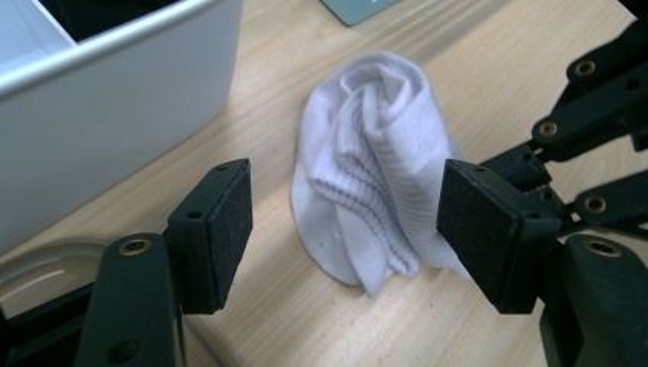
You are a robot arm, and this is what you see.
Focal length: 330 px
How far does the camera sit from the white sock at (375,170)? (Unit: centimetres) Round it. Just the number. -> 13
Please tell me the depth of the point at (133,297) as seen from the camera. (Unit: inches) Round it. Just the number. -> 2
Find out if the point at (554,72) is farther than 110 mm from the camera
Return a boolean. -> True
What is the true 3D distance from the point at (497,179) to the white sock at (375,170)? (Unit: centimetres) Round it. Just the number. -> 5
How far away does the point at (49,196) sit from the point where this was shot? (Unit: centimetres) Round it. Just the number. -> 11
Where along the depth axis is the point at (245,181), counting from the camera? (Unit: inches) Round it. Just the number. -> 4
